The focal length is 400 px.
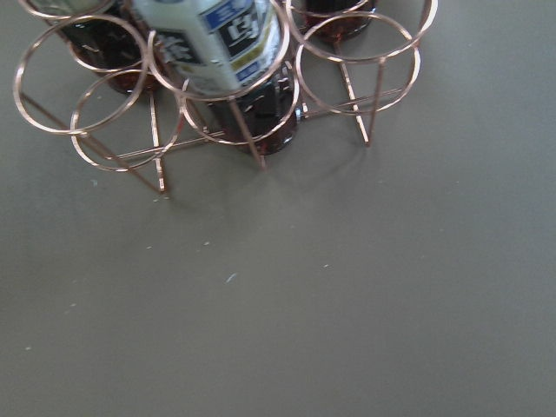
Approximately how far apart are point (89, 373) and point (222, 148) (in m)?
0.210

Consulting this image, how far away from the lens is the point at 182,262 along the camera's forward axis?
0.329 m

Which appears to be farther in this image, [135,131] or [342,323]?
[135,131]

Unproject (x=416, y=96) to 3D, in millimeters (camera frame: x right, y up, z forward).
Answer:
(118, 97, 345)

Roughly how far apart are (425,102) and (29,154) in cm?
36.0

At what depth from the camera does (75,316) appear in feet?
1.074

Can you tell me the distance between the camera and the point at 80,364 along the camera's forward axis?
316 millimetres

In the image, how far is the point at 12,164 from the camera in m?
0.376

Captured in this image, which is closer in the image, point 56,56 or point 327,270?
point 327,270

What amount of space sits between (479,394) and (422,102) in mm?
229

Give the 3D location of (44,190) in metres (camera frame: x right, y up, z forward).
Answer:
(-0.211, 0.018, 0.364)

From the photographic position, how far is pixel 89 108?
38.2 cm

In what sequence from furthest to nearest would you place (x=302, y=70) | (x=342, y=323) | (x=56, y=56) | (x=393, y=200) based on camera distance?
(x=56, y=56) → (x=302, y=70) → (x=393, y=200) → (x=342, y=323)

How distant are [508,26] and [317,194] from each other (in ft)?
0.744

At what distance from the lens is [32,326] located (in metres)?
0.330

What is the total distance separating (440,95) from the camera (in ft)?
1.125

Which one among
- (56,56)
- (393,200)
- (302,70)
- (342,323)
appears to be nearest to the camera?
(342,323)

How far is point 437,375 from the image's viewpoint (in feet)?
0.931

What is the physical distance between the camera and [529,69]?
1.113ft

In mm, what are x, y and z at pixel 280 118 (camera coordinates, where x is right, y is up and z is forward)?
(1, 66, 288)

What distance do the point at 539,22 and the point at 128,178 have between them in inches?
15.17

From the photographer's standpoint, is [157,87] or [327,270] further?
[157,87]

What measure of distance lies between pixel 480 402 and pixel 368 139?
20.8cm
